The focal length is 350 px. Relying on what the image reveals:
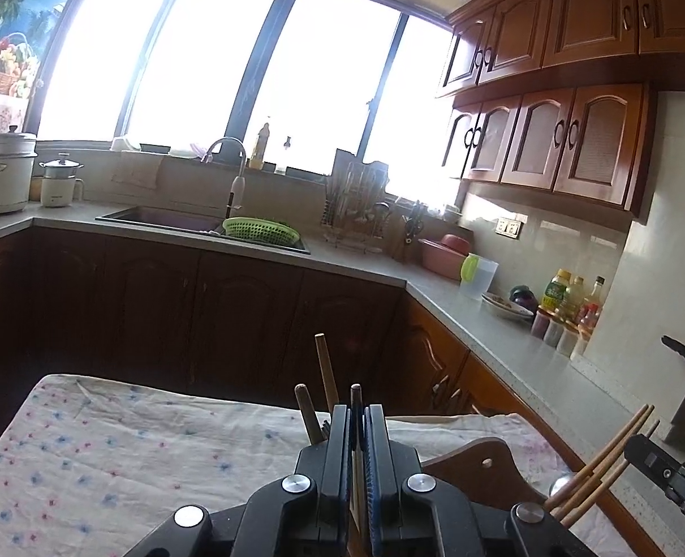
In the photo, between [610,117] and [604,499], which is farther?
[610,117]

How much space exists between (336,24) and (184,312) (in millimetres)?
1501

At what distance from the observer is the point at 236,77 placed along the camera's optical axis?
58.93 inches

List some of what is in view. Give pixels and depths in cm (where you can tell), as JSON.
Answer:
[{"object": "sink", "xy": [164, 219]}, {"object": "flower-print cloth", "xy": [114, 466], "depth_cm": 28.3}, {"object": "thin wooden chopstick", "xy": [354, 392]}, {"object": "grey L-shaped counter", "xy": [521, 352], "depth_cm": 87.4}]

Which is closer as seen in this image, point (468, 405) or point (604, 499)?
point (604, 499)

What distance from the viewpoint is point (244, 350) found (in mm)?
1190

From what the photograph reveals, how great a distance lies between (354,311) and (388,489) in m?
1.15

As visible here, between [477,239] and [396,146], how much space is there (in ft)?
2.20

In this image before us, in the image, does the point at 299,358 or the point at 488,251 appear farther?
the point at 488,251

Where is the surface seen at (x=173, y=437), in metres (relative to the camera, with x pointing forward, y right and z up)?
(0.360, -0.205, -0.183)

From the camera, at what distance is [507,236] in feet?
5.39

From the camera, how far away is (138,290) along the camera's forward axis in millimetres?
1059

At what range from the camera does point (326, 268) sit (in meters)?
1.18

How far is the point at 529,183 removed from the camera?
1209 mm

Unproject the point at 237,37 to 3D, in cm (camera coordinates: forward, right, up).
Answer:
(144.1, -53.3, 124.1)

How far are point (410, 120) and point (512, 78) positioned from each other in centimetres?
54.6

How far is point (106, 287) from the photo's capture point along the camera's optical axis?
102.4cm

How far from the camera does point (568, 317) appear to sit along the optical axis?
3.619 ft
